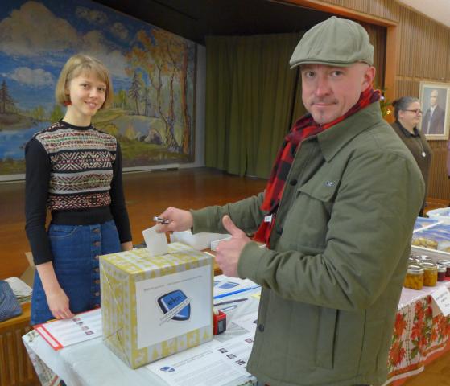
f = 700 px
(1) What's the distance between the green flat cap at column 334, row 44 and the red plaid scarf at column 289, row 154?
Solution: 39 cm
(2) Estimate the distance that separates the yellow patterned box at column 156, row 302 and the ballot paper at column 72, row 329.
Solution: 44 cm
(3) I wonder if the green flat cap is further away from the camera than the ballot paper at column 72, row 329. Write 1 for yes and 0 for no.
Solution: 0
(4) From where the camera is, is the red plaid scarf the more distant one compared to the pen on table at column 230, row 301? Write 1 for yes and 0 for no.
Solution: 0
(5) What's the camera depth reading for the yellow patterned box at column 156, row 302?
Solution: 223 cm
(6) Looking at this photo, would you say the blonde woman at column 73, row 197 is nearer to the camera than the spot at column 349, row 127? Write 1 for yes and 0 for no.
Solution: 0
